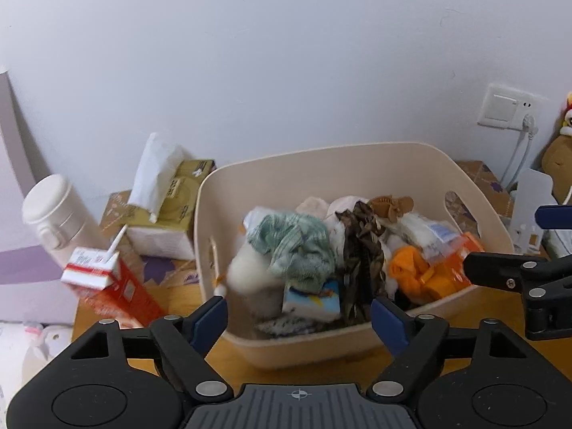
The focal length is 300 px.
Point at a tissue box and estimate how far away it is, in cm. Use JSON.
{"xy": [173, 208], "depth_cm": 35.2}
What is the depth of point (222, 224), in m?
0.354
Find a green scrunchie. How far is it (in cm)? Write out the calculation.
Pixel: (297, 244)
Edges: (263, 216), (331, 277)
Span in the image = √((331 - 263)² + (277 - 216)²) = 91 px
Actual span ≈ 8.1 cm
Distance from the camera = focal length · actual span / span in the image = 300 · 8.1 / 91 = 26.7 cm
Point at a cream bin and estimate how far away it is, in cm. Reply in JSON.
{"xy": [381, 156], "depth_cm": 36.1}
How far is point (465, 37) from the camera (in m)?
0.340
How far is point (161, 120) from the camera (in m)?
0.391
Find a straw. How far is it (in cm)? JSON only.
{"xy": [117, 240], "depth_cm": 22.8}
